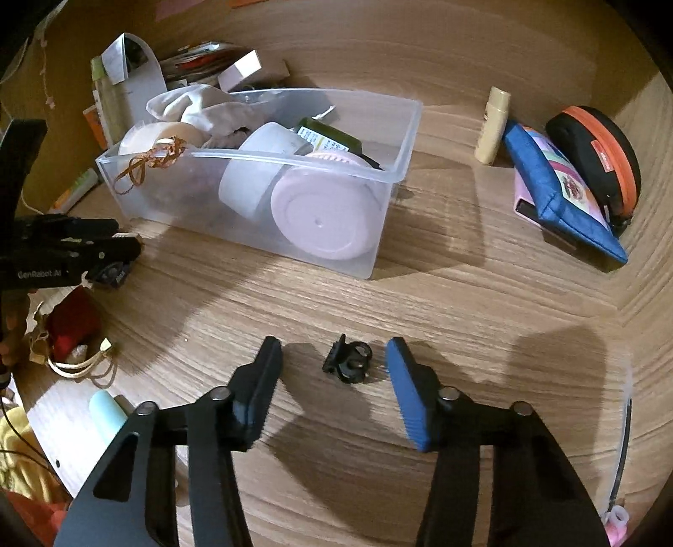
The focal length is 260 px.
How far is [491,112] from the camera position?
0.683ft

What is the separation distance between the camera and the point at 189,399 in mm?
109

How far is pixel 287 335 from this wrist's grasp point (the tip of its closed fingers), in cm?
2.6

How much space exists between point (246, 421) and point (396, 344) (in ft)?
0.225

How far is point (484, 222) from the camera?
0.190 meters

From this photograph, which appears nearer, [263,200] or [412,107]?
[263,200]

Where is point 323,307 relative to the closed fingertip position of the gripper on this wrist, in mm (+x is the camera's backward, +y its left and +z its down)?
(-14, 6, -22)

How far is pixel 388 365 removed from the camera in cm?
11.3

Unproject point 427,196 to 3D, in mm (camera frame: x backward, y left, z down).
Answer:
(-210, -84, -73)

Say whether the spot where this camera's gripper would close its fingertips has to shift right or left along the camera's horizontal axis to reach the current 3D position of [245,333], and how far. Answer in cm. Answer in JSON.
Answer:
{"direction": "left", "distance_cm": 4.8}

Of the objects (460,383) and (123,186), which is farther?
(123,186)

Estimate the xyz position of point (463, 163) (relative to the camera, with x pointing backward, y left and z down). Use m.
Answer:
(-0.257, -0.155, -0.137)

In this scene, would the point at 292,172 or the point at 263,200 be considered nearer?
the point at 292,172

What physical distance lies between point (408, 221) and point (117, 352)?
22.6 cm

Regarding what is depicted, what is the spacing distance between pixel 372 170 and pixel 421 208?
116 mm

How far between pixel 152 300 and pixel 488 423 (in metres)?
0.192

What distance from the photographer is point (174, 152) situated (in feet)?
0.368

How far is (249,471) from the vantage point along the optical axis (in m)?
0.089

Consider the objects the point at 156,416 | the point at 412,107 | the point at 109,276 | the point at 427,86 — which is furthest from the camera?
the point at 427,86

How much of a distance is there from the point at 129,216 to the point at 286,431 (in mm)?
251

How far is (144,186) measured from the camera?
154mm

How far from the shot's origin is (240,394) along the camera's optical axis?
0.074 metres

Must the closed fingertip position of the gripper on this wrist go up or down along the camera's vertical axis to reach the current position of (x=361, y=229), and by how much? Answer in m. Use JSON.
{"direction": "up", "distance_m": 0.061}

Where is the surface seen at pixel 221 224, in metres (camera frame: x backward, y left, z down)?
(-0.163, 0.076, -0.038)

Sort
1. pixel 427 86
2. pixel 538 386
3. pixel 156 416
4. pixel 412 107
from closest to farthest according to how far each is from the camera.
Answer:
pixel 156 416
pixel 538 386
pixel 412 107
pixel 427 86

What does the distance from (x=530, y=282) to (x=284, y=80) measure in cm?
38.9

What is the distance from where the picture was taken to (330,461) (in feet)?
0.307
